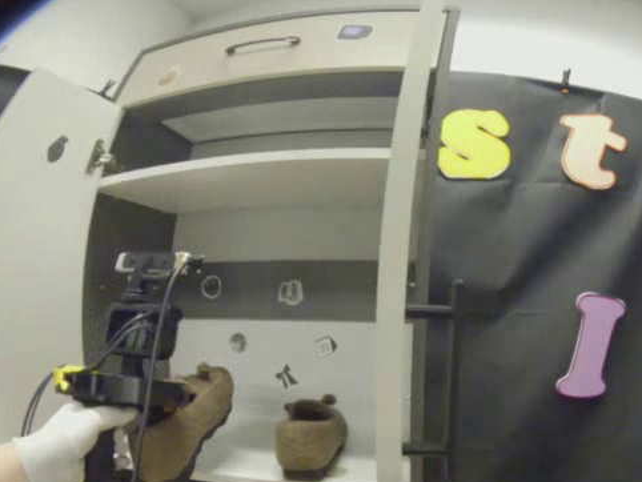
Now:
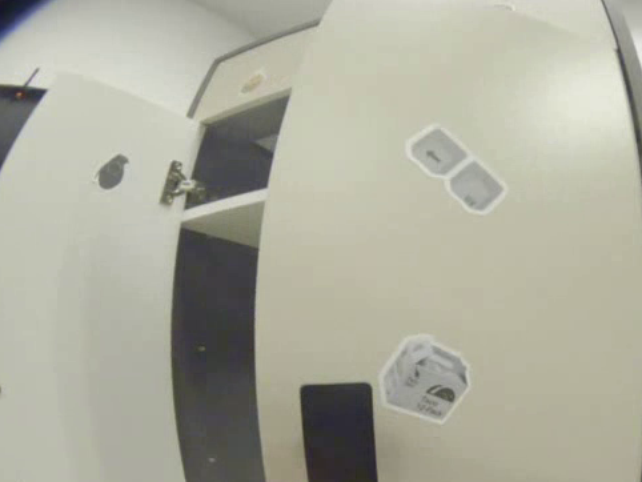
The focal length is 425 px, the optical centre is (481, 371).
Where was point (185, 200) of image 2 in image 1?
[103, 170]
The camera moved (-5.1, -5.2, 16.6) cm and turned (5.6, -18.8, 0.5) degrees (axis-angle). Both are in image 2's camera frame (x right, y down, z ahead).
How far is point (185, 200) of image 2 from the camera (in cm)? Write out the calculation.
In image 1: (103, 170)
Lens distortion: too large to triangulate
Depth ≈ 36.7 cm
